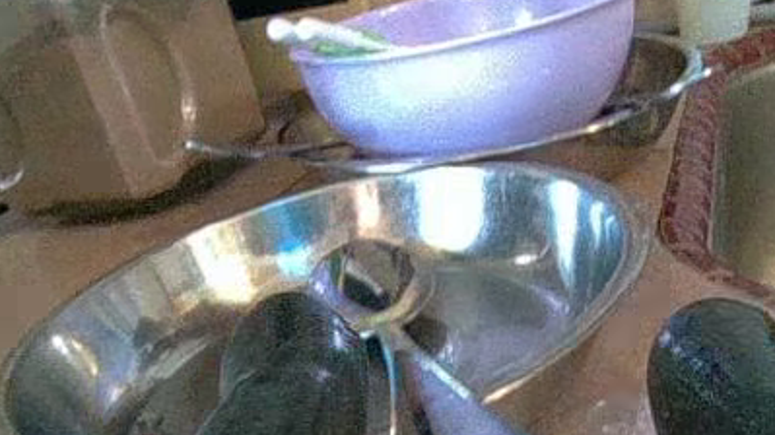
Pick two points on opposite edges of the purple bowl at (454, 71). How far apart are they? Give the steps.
True size ≈ 12.6 cm
Edge pixels: (311, 98), (632, 38)
Size in the image = √((632 - 311)² + (98 - 38)²) = 327 px
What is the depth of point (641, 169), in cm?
30.1
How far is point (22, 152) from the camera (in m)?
0.373
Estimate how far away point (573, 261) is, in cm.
20.9
